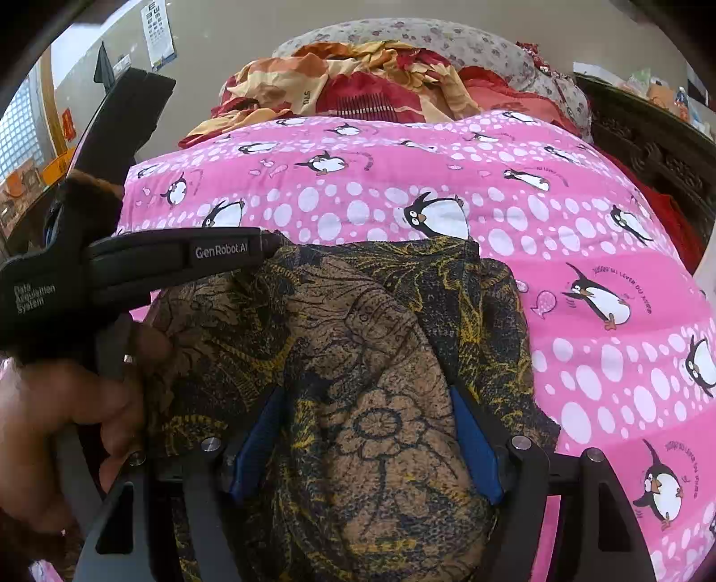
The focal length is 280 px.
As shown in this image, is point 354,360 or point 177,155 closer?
point 354,360

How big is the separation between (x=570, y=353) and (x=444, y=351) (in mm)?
89

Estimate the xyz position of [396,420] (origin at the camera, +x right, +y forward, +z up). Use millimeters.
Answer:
(12, 88, -35)

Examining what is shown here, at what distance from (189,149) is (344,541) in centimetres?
48.9

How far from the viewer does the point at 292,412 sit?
9.5 centimetres

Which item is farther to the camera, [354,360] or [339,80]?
[339,80]

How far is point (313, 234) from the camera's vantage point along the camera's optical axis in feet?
0.618

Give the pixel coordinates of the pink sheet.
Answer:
(604, 233)

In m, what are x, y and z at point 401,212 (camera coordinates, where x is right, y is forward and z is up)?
(0.031, 0.194, 0.076)

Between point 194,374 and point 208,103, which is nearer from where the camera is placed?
point 194,374

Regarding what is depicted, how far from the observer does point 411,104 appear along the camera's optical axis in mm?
531

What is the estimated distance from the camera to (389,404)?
92 mm

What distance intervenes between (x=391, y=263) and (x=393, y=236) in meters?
0.054

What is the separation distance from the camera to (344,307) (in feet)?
0.394

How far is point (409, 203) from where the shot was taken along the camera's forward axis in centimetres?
19.9

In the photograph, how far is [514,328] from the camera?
0.124 m

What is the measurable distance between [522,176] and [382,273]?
20.0 cm

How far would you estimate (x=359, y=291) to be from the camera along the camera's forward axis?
0.407 ft
